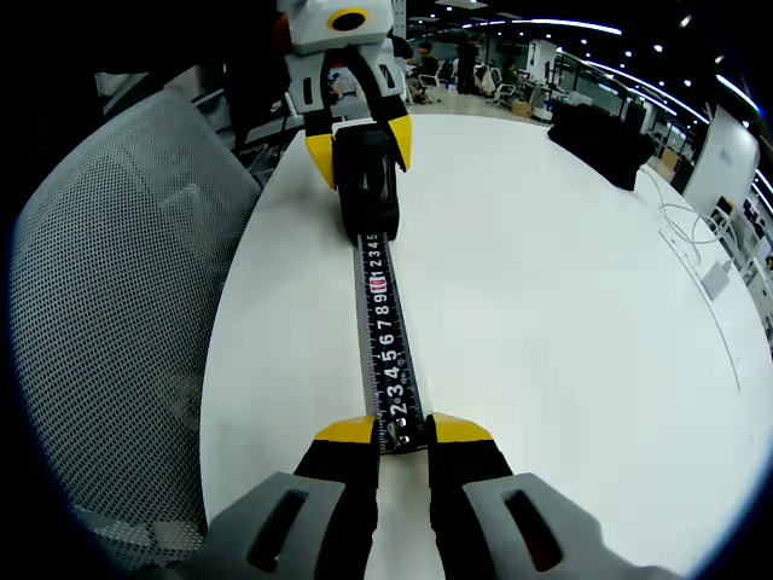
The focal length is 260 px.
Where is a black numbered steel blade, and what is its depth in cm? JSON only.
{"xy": [399, 411], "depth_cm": 11.9}
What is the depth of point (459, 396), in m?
0.132
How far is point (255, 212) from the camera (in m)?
0.250
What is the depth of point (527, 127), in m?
0.459
